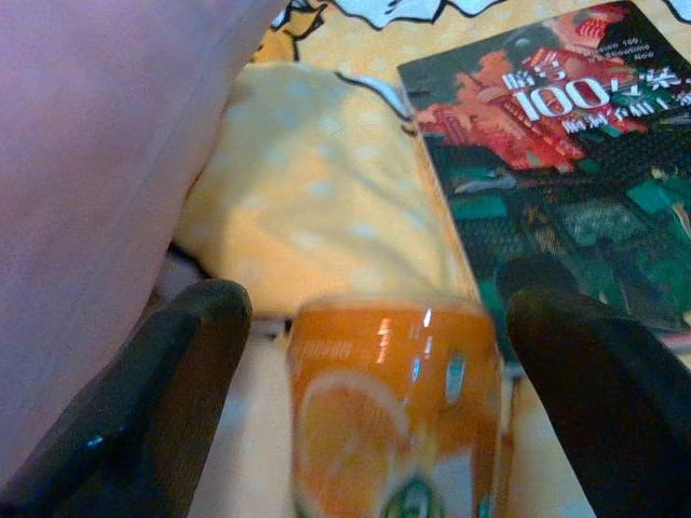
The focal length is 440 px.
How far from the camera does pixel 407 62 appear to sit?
0.27 metres

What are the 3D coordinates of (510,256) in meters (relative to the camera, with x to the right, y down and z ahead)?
(0.065, -0.002, 0.179)

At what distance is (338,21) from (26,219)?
295 mm

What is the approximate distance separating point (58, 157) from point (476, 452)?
120mm

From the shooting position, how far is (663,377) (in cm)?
6.2

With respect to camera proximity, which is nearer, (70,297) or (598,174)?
(70,297)

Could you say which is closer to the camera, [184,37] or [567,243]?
[184,37]

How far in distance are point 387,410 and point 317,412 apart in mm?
17

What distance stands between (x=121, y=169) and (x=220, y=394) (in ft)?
0.23

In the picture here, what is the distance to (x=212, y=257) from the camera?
0.17 metres

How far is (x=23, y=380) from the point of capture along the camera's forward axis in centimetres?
9.5

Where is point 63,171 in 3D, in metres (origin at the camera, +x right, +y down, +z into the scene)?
(-0.069, -0.021, 0.103)

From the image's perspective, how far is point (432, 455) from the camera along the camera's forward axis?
0.311ft

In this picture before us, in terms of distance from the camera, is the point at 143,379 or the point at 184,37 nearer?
the point at 143,379

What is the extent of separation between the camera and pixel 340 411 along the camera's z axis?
9.9 centimetres

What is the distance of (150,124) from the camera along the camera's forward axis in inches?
4.99

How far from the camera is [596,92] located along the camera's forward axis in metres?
0.22
